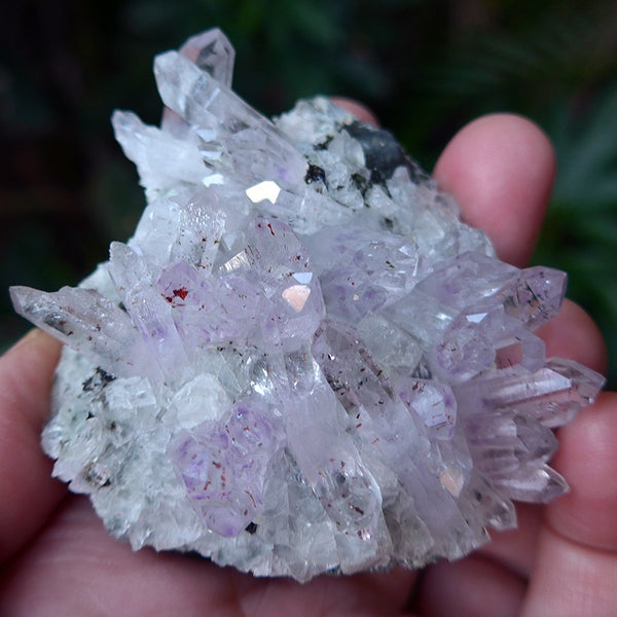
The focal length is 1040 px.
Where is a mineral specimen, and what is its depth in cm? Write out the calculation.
Location: (299, 347)
Endpoints: (114, 124), (546, 499)
Apparent span = √((546 - 114)² + (499 - 124)²) = 572 px
Actual span ≈ 7.3 cm
Distance = focal length · actual span / apparent span = 1040 · 7.3 / 572 = 13.3 cm
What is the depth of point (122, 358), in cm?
13.4
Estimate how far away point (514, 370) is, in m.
0.137
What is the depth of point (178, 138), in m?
0.150
